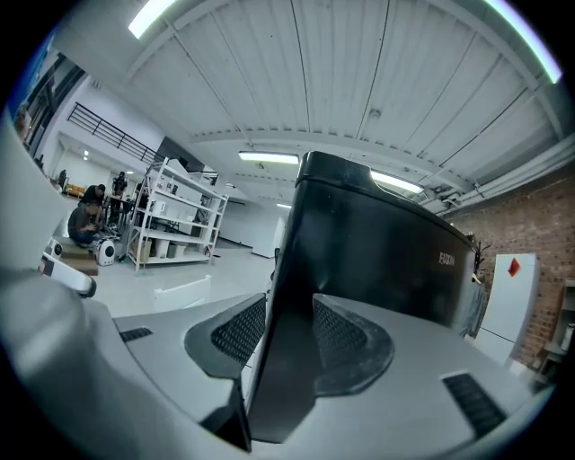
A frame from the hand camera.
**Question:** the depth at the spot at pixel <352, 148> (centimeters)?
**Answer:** 175.1 cm.

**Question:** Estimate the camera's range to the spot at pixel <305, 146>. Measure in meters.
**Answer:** 2.260 m.

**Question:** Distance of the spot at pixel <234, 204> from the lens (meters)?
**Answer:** 5.626 m.

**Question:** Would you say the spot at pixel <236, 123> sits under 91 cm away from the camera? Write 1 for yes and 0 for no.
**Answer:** 0

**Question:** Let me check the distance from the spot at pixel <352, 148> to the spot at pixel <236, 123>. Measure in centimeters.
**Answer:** 196.4 cm.

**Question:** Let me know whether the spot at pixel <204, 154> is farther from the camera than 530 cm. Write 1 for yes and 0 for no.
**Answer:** 0

